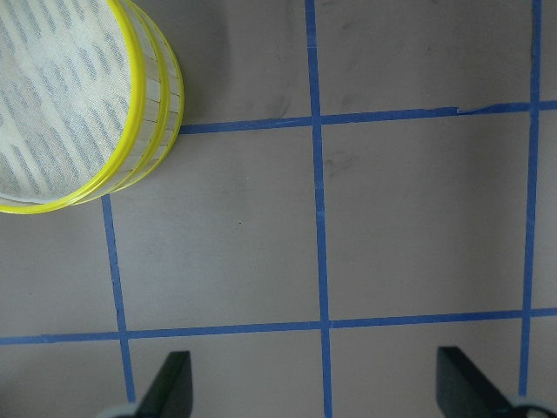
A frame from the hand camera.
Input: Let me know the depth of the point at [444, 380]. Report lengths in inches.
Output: Approx. 5.4 in
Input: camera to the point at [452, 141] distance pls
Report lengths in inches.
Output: Approx. 17.3 in
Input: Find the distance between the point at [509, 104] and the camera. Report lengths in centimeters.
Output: Approx. 43.1 cm
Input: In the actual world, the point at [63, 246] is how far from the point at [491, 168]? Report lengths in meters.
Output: Approx. 0.495 m
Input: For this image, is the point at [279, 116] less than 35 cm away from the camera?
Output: Nope
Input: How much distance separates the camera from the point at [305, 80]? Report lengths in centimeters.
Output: Approx. 43.1 cm
